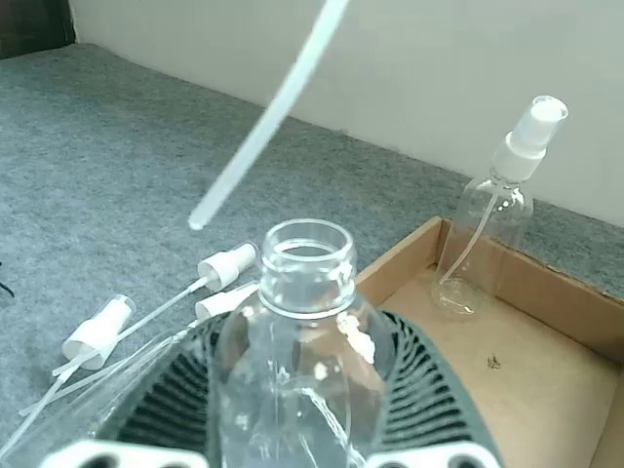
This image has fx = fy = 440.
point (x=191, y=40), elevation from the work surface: 5.3 cm
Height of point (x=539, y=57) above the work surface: 12.2 cm
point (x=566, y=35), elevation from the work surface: 14.3 cm
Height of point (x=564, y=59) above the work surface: 12.5 cm
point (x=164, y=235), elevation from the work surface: 0.0 cm
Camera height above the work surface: 21.6 cm
